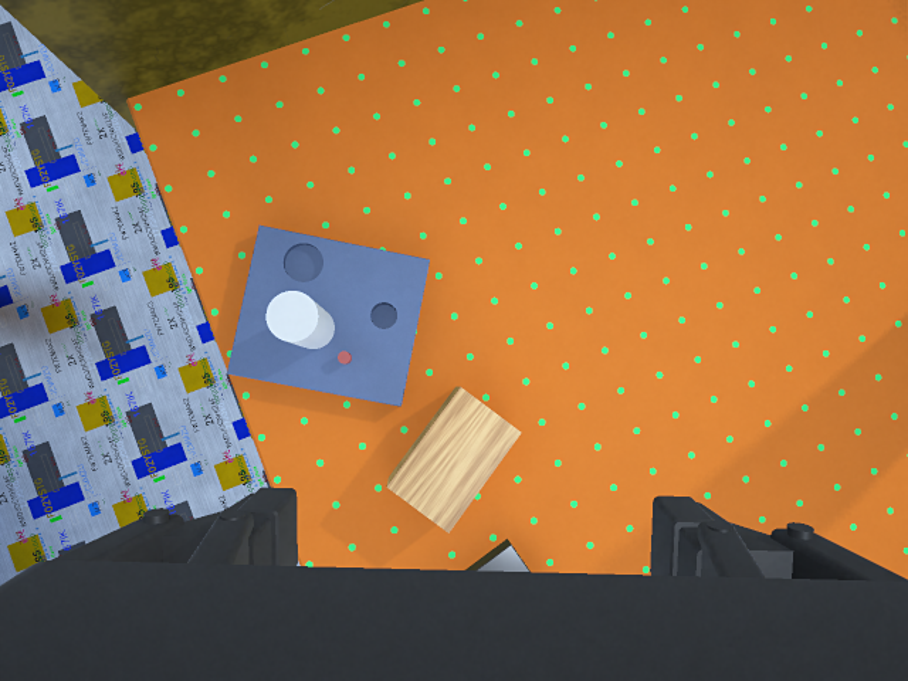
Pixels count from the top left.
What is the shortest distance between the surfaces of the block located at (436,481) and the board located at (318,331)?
0.019m
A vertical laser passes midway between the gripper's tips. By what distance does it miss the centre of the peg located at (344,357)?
0.070m
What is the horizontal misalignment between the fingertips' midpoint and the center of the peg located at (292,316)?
0.095m
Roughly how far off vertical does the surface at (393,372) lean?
90°
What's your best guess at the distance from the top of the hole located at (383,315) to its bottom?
0.012m
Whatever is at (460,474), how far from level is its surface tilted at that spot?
0°
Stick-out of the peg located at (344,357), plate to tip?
0.009m
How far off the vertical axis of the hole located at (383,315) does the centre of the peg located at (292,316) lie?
0.041m
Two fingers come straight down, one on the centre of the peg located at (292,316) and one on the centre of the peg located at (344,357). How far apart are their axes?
0.026m
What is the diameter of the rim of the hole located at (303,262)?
0.023m
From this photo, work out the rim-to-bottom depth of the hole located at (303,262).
0.005m
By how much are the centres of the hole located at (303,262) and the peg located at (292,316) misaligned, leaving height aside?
0.039m
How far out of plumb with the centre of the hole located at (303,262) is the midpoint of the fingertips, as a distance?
0.128m
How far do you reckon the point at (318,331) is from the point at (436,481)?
0.105m
